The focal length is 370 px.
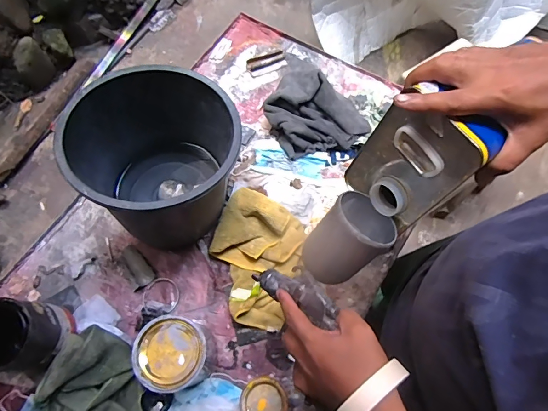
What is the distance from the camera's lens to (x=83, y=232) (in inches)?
29.68

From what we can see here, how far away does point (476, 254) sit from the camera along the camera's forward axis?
0.338 m

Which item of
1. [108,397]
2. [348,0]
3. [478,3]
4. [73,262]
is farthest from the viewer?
[348,0]

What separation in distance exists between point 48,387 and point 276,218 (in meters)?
0.450

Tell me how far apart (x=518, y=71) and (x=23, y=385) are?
829mm

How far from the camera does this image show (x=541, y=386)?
0.242 m

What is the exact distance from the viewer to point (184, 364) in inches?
20.93

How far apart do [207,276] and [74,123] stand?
347 millimetres

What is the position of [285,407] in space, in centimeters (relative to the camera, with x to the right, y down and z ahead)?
(1.8, 30.7, 56.4)

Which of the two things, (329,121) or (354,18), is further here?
(354,18)

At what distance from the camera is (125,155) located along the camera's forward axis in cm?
69.2

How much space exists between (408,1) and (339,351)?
1.847 m

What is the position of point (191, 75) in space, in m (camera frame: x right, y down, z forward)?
(-0.138, -0.218, 0.619)

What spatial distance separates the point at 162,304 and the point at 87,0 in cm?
160.6

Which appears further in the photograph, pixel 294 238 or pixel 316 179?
pixel 316 179

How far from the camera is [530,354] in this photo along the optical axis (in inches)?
10.29

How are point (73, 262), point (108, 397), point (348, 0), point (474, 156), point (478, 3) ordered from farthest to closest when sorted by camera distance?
point (348, 0) > point (478, 3) > point (73, 262) > point (108, 397) > point (474, 156)

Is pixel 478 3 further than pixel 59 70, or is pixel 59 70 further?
pixel 59 70

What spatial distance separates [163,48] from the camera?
6.009 ft

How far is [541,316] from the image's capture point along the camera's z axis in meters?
0.264

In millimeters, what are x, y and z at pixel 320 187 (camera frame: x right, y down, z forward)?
(97, -38, 770)

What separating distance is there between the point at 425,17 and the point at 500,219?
1780 millimetres

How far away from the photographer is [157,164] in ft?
2.485
